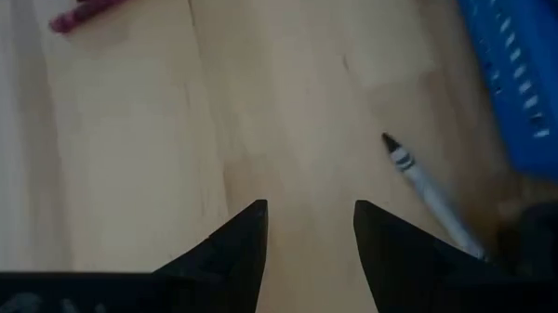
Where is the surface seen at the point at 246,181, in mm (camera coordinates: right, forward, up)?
(-19, 176, -15)

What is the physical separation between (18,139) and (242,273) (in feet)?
0.755

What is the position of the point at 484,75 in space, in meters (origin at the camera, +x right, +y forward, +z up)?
(0.108, 0.154, 0.042)

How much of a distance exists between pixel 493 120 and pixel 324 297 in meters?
0.130

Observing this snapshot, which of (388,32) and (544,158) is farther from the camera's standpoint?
(388,32)

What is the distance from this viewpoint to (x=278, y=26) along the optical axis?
0.189 m

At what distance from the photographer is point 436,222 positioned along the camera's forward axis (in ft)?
0.504

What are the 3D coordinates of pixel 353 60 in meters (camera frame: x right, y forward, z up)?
(0.044, 0.176, 0.056)

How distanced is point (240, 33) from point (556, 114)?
0.538 ft

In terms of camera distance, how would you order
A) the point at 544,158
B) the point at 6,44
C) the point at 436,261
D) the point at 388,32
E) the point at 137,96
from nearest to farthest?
1. the point at 436,261
2. the point at 544,158
3. the point at 388,32
4. the point at 137,96
5. the point at 6,44

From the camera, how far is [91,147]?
0.200 metres

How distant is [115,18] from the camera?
8.40 inches

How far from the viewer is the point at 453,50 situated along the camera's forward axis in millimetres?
166

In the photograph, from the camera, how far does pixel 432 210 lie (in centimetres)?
15.5

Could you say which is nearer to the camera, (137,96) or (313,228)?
(313,228)

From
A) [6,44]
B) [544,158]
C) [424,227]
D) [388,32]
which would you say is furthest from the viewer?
[6,44]

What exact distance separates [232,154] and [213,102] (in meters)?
0.036

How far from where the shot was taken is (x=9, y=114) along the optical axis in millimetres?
218

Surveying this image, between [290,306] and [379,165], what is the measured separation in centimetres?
9.1

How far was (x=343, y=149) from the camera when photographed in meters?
0.169

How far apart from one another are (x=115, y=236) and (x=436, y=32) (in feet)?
0.741

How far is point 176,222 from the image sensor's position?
0.181 meters

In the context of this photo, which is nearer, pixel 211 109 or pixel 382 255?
pixel 382 255
